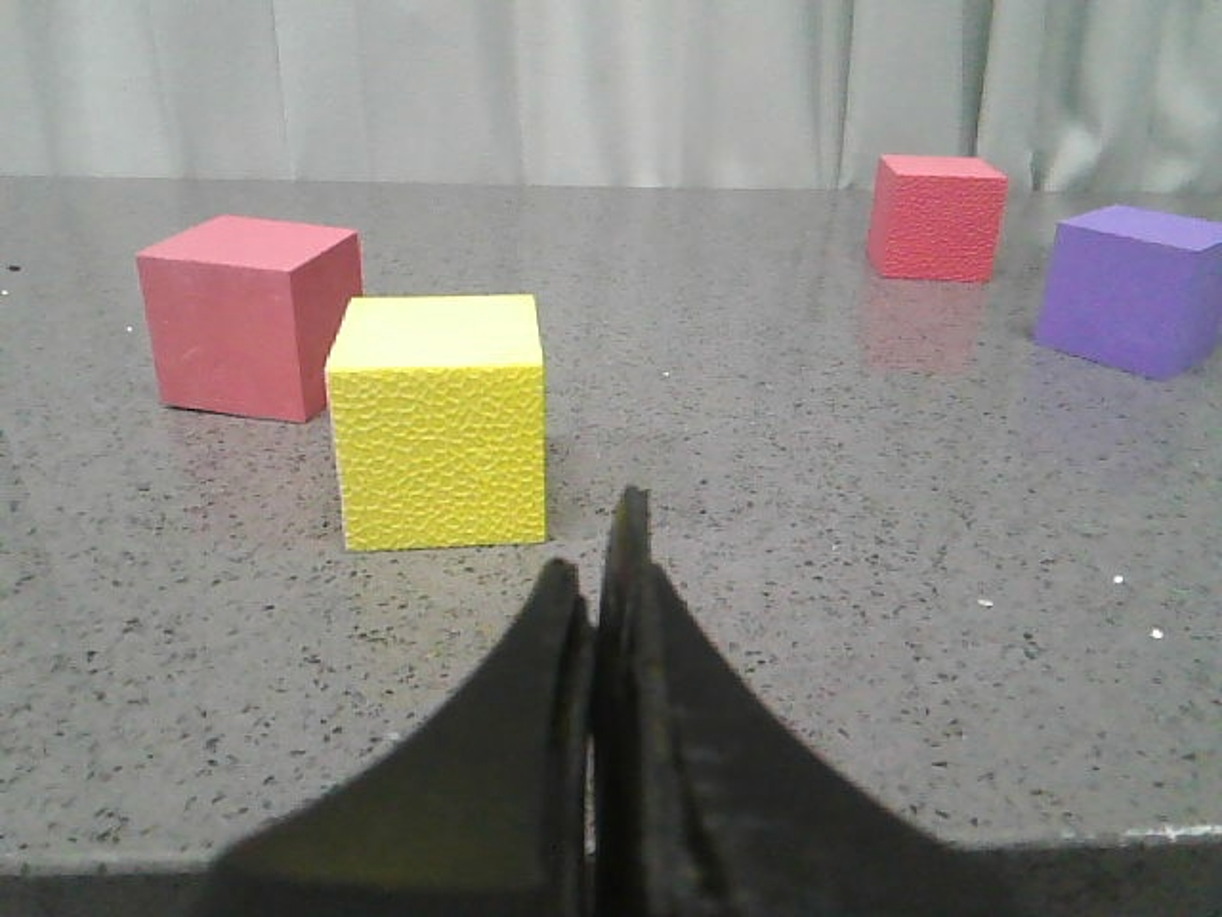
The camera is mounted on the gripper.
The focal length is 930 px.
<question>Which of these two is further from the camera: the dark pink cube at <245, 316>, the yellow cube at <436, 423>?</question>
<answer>It would be the dark pink cube.</answer>
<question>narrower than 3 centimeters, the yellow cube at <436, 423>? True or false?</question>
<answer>False.</answer>
